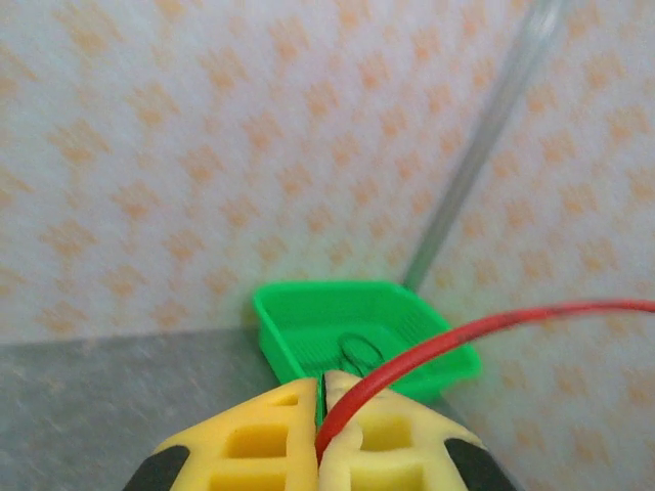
The nearer to the camera, of the point at (45, 120) and the point at (370, 113), is the point at (45, 120).
In the comparison between the point at (639, 28) and the point at (16, 103), the closer to the camera is the point at (16, 103).
The distance of the point at (370, 113) from the point at (462, 410) is about 578 millimeters.
